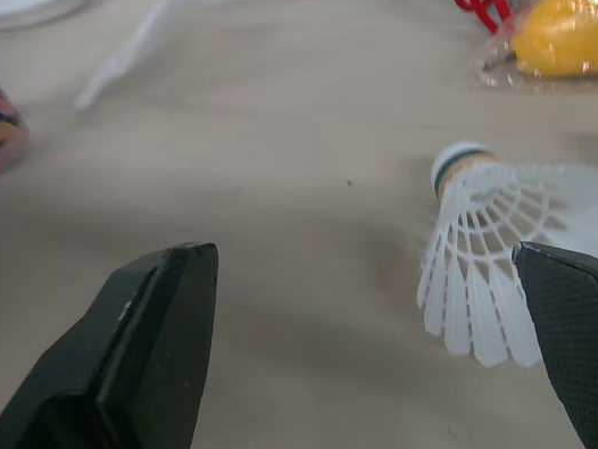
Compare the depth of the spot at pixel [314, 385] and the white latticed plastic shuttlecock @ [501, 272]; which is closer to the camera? spot at pixel [314, 385]
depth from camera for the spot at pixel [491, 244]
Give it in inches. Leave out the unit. 6.0
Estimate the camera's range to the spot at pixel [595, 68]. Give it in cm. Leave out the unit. 19.9
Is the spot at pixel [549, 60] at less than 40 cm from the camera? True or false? True
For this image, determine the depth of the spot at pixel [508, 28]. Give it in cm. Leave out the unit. 21.5
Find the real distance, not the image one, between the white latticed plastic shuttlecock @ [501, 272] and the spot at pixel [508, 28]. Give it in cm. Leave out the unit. 13.9
